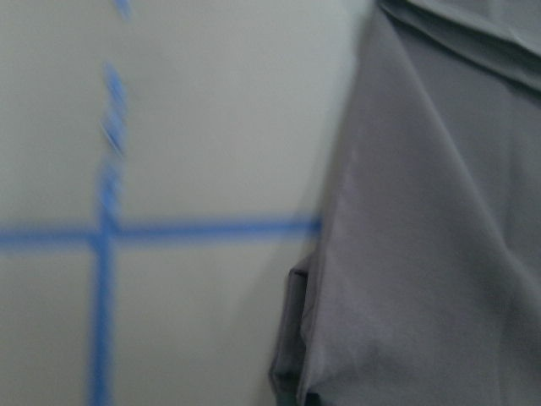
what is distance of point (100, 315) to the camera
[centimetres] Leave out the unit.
20.9
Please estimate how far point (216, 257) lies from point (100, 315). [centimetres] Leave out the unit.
6.8
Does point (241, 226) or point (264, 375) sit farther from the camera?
point (241, 226)
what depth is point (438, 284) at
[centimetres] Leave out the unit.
23.5
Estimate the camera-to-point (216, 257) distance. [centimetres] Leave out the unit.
22.5
